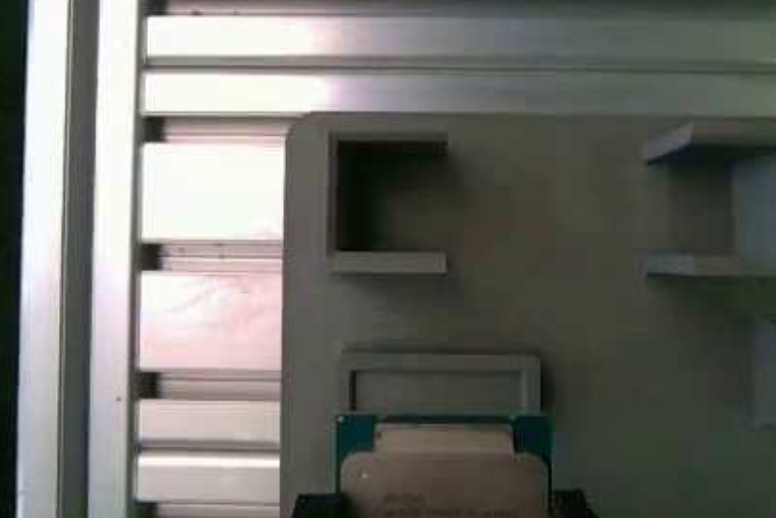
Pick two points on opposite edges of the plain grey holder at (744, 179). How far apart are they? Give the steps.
Actual size ~ 3.8 cm
Edge pixels: (729, 124), (733, 276)
Apparent size = sqrt((733 - 729)**2 + (276 - 124)**2) = 152 px
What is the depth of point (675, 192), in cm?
22.8
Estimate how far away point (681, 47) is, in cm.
23.7
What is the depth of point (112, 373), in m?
0.235
